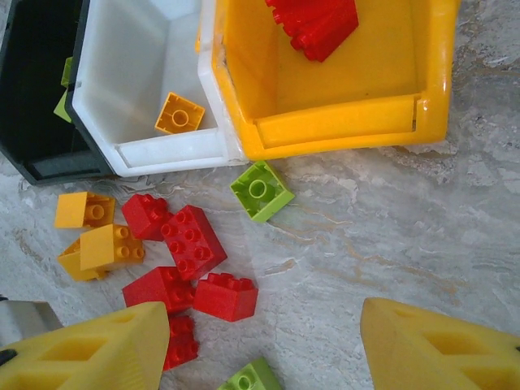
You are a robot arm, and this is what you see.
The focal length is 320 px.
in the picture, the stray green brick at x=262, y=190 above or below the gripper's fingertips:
above
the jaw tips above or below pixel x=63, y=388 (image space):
above
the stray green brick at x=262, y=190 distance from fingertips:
5 inches
